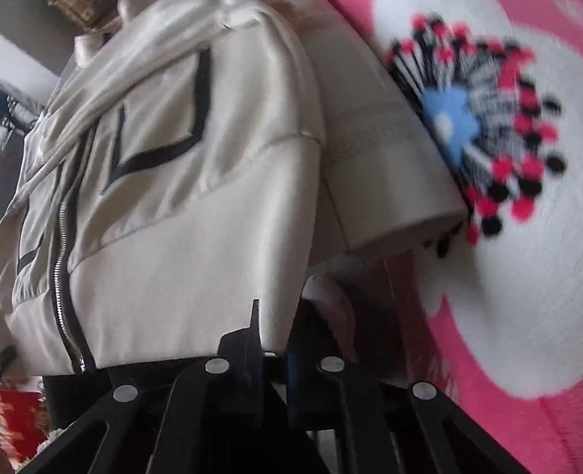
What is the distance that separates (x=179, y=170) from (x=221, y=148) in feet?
0.136

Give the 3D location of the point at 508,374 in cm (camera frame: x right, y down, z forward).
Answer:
(9.4, 5.8, 9.3)

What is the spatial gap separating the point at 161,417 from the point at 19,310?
1.089 ft

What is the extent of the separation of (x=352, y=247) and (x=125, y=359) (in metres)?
0.171

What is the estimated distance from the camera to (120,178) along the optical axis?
20.3 cm

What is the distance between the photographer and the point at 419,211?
0.115 meters

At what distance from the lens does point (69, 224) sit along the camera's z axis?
224 millimetres

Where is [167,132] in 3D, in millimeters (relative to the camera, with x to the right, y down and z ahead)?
(-95, -81, 208)

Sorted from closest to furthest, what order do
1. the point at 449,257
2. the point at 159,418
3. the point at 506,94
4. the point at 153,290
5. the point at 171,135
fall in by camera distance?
1. the point at 159,418
2. the point at 506,94
3. the point at 449,257
4. the point at 153,290
5. the point at 171,135

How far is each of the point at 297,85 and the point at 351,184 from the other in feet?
0.203

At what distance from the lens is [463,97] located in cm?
11.7

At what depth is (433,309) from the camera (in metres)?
0.158

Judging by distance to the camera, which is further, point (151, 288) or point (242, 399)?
point (151, 288)

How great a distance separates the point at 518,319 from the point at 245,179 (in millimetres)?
143

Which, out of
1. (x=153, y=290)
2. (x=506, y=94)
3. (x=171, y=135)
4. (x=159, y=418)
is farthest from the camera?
(x=171, y=135)

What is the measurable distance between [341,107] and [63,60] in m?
2.095

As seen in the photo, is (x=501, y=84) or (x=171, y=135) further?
(x=171, y=135)

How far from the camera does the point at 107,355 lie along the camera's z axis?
0.181 m

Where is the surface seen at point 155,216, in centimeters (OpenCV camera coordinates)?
(-8.9, -1.3, 18.2)

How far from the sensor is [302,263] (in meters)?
0.112

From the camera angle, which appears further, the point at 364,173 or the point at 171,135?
the point at 171,135

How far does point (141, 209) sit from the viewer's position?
0.625 feet

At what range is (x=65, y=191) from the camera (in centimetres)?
25.0
